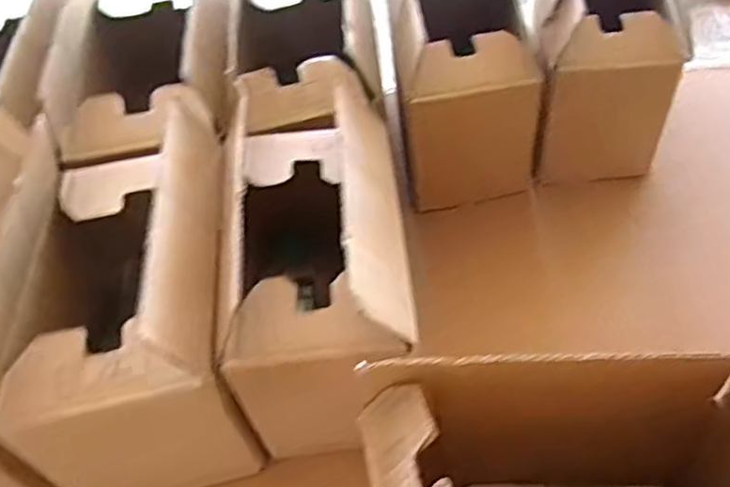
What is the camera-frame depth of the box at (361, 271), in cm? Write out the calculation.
Opposite edges: (266, 69), (316, 454)
True size across the line of sight ≈ 31.8 cm
Apparent size = sqrt((316 - 266)^2 + (454 - 69)^2) = 388 px
Focal length ≈ 670 px
Distance = focal length * true size / apparent size = 670 * 31.8 / 388 = 54.9 cm
